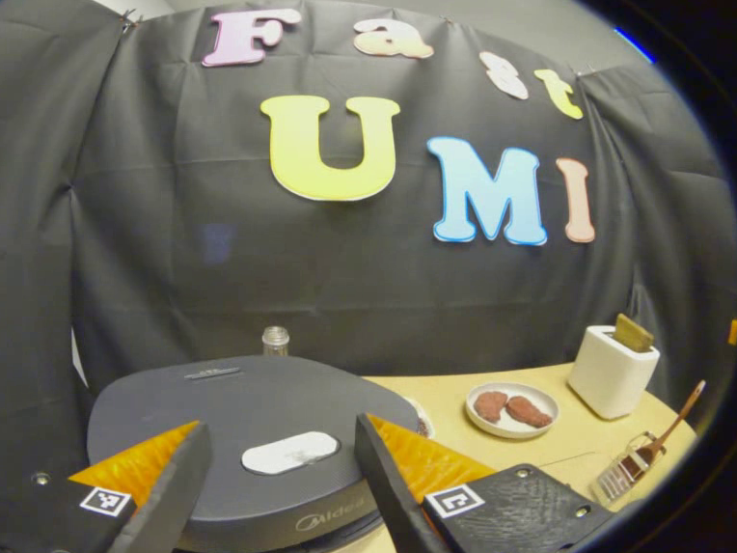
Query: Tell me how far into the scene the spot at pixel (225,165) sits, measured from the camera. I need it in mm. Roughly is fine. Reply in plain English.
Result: I'd estimate 635 millimeters.
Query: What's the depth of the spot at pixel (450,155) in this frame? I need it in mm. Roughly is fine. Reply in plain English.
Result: It's about 763 millimeters away.
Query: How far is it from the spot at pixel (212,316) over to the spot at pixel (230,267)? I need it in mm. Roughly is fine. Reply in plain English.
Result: Roughly 148 millimeters in a straight line.
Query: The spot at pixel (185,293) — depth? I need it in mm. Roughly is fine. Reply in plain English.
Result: 653 millimeters.
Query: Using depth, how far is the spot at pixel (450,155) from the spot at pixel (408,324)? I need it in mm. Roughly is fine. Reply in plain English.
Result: Estimated: 519 millimeters.
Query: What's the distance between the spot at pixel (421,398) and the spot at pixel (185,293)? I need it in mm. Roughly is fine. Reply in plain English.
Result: I'd say 627 millimeters.
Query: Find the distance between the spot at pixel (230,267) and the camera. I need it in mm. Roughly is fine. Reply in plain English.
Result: Maybe 670 millimeters.
